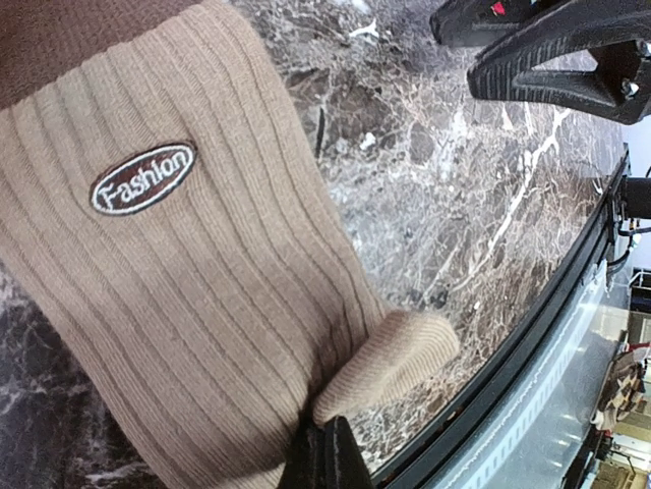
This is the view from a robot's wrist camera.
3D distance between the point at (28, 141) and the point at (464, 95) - 17.4 centimetres
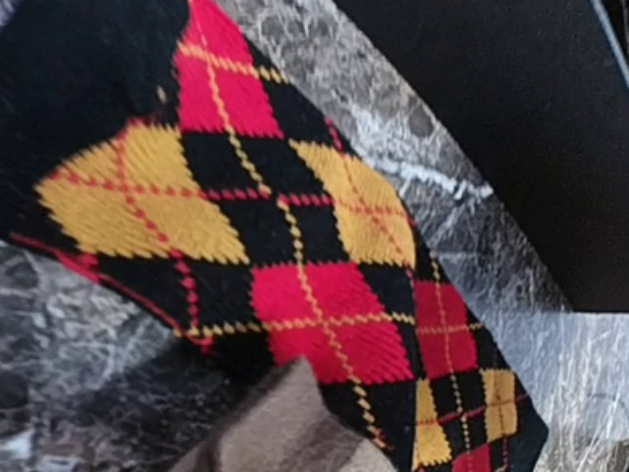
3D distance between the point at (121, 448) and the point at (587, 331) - 32.9 centimetres
